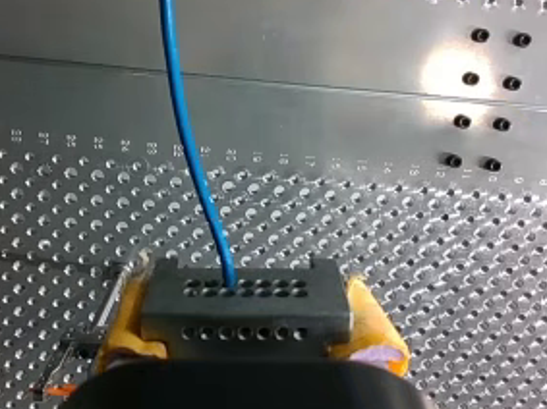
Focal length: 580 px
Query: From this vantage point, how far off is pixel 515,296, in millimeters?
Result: 488 mm.
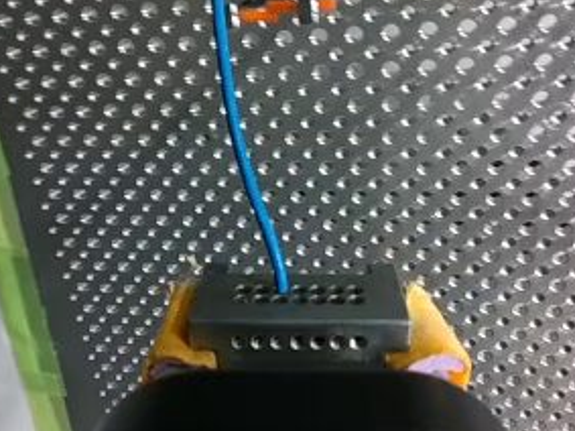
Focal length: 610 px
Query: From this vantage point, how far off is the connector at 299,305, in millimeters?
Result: 118 mm.
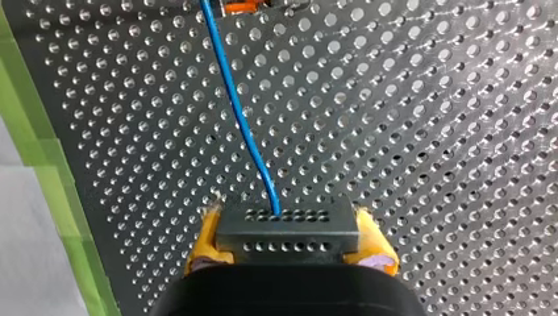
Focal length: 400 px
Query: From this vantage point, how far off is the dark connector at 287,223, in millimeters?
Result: 119 mm.
